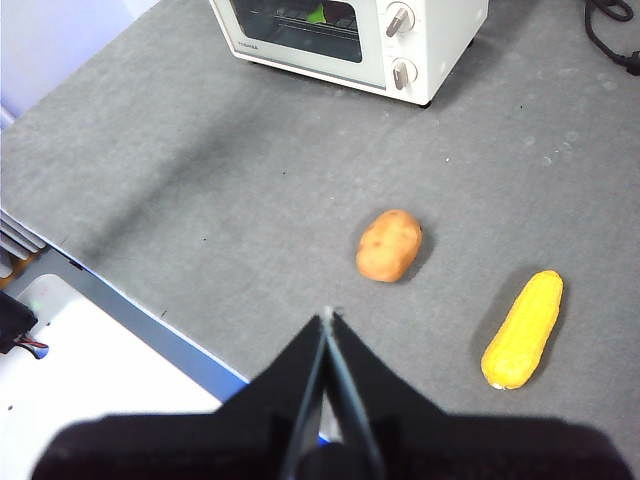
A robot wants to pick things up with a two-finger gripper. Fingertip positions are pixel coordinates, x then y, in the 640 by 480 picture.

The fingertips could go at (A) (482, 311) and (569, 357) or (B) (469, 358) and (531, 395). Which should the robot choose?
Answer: A

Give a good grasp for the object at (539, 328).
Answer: [[495, 315], [556, 349]]

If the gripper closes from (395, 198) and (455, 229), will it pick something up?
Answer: No

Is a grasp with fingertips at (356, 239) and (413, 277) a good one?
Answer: Yes

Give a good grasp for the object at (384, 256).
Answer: [[364, 227], [427, 260]]

